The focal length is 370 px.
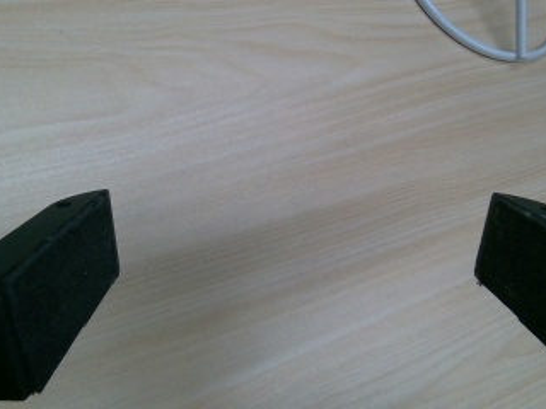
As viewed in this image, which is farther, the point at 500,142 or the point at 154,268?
the point at 500,142

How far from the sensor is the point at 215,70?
0.590 ft

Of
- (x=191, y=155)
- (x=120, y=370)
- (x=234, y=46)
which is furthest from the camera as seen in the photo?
(x=234, y=46)

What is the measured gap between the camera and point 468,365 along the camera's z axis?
17.5 cm

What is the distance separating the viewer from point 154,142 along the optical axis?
6.37 inches

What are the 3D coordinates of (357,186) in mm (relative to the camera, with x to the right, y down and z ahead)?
(42, -9, 184)

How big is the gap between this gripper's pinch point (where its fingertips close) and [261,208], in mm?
57

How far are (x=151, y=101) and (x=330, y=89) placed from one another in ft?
0.300

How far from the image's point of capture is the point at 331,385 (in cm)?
15.6

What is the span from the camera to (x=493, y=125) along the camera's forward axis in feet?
0.734

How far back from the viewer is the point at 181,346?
0.472 ft

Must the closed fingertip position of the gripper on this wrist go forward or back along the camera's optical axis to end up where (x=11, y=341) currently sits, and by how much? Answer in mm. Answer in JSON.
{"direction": "back", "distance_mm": 56}

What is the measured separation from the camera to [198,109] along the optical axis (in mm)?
172

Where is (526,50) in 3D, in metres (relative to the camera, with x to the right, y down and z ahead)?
(0.163, -0.100, 0.237)

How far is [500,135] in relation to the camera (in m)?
0.223

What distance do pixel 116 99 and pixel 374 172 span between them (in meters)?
0.128

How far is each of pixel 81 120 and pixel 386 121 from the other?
5.93 inches

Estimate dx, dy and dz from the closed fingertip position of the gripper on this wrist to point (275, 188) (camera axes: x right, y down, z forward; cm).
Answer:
(-0.8, -1.4, 5.9)

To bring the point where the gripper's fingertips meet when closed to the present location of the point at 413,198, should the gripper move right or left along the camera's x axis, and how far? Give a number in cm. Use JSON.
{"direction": "right", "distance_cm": 6.3}

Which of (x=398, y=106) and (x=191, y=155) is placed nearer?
(x=191, y=155)

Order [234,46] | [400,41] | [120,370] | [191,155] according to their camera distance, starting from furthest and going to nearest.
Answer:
1. [400,41]
2. [234,46]
3. [191,155]
4. [120,370]

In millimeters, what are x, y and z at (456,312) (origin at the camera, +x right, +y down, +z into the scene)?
(90, 53, 181)

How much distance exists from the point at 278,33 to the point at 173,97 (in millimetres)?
70

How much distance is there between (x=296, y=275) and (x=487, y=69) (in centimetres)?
18.8

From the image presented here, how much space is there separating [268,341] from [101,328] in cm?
6.5

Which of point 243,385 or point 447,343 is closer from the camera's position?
point 243,385

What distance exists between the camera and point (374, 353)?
164 mm
